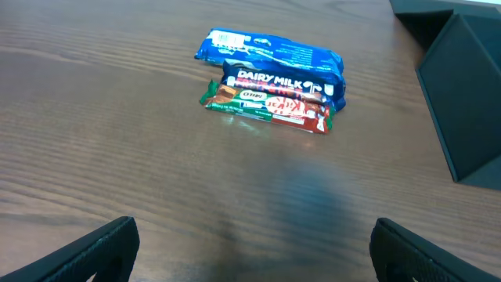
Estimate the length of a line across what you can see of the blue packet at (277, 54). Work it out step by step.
Physical size ≈ 16.6 cm
Opposite edges: (202, 42), (343, 66)
Size in pixels = √((343 - 202)² + (66 - 42)²) = 143 px
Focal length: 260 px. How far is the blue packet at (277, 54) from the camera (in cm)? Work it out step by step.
Distance from the camera = focal length · physical size / size in pixels = 260 · 16.6 / 143 = 30.2 cm
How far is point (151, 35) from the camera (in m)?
0.363
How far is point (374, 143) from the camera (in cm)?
26.5
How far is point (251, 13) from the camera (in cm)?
41.6
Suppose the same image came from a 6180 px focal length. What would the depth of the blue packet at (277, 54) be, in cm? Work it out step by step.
Distance from the camera = focal length · physical size / size in pixels = 6180 · 16.6 / 143 = 717.4 cm
